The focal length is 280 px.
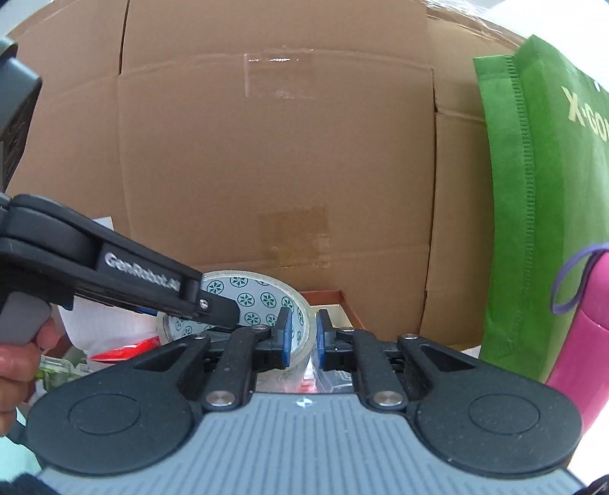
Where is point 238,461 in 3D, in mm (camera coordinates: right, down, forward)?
(-13, 40, 42)

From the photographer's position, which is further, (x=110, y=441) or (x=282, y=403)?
(x=282, y=403)

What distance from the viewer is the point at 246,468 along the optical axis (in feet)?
0.132

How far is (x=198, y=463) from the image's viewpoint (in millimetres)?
39

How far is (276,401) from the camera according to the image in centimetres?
6.0

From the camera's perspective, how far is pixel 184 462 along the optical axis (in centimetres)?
3.9

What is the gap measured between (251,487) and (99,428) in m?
0.036

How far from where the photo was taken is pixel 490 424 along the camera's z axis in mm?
44

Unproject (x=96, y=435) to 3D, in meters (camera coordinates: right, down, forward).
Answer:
(-0.045, 0.039, 0.038)

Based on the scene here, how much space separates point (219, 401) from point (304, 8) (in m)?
0.396

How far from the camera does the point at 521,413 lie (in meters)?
0.045

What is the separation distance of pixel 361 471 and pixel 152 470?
39mm

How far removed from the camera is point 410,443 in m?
0.045

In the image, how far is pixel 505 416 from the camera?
0.045 m

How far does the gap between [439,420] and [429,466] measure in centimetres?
1.3

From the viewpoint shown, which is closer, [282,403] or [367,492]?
[367,492]

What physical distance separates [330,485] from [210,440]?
2.6 centimetres

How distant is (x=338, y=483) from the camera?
0.037 meters

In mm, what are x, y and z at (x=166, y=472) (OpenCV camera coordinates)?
(-26, 41, 36)

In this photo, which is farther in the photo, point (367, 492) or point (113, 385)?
point (113, 385)
